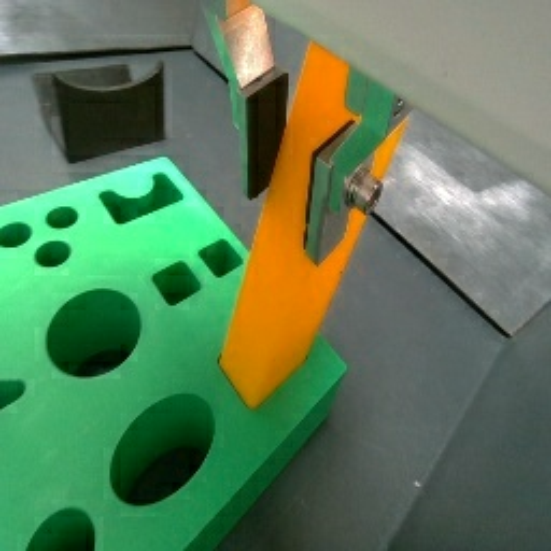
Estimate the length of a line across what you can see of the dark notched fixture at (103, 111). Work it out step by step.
True size ≈ 14.0 cm
Opposite edges: (48, 119), (162, 104)
Size in pixels = sqrt((162 - 48)^2 + (119 - 104)^2) = 115 px
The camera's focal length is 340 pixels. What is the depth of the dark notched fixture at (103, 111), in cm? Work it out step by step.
Depth = focal length * true size / size in pixels = 340 * 14.0 / 115 = 41.4 cm
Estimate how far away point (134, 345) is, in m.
0.25
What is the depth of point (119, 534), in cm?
14.9
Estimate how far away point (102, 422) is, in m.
0.17
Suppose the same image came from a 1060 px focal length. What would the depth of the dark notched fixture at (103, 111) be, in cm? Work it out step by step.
Depth = focal length * true size / size in pixels = 1060 * 14.0 / 115 = 129.0 cm
